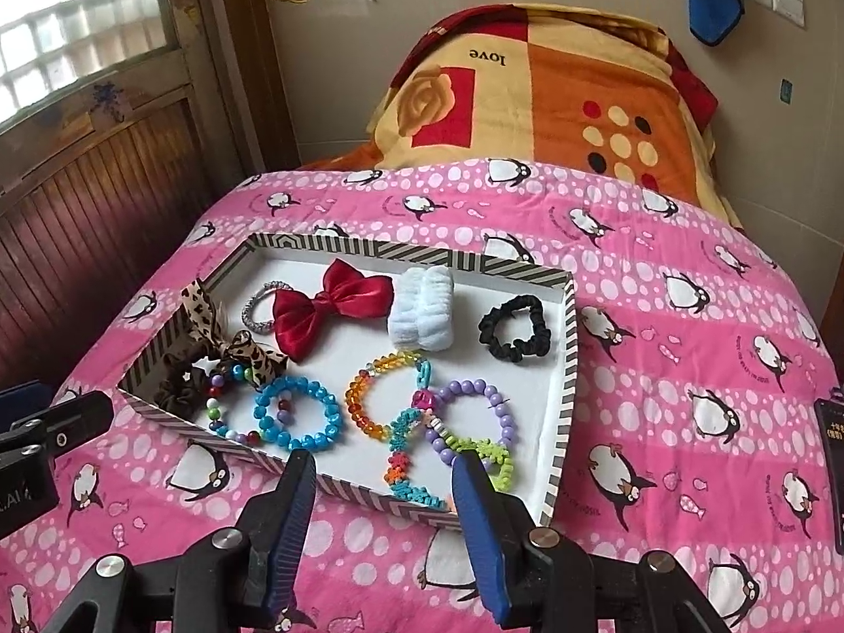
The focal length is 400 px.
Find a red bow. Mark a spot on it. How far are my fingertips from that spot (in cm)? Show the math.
Where the fingertips would meet: pixel (380, 470), depth ≈ 12.9 cm
Red bow: pixel (349, 294), depth ≈ 34.5 cm
Forward = object depth - fingertip depth = 34.5 - 12.9 = 21.6 cm
Right of the fingertips ≈ -2.5 cm
Down from the fingertips ≈ -9.2 cm
Distance = √(forward² + right² + down²) = √(21.6² + (-2.5)² + (-9.2)²) = 23.6 cm
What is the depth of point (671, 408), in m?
0.251
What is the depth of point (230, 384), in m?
0.317
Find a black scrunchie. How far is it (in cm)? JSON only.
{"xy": [538, 342], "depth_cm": 29.0}
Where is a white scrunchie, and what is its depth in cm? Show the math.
Location: (422, 306)
Edge pixels: (391, 307), (451, 308)
Span in the image = √((451 - 391)² + (308 - 307)²) = 60 px
Real span ≈ 4.7 cm
Distance = focal length × real span / span in the image = 400 × 4.7 / 60 = 31.3 cm
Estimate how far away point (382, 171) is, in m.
0.499
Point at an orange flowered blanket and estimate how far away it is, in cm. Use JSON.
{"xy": [589, 91], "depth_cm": 42.6}
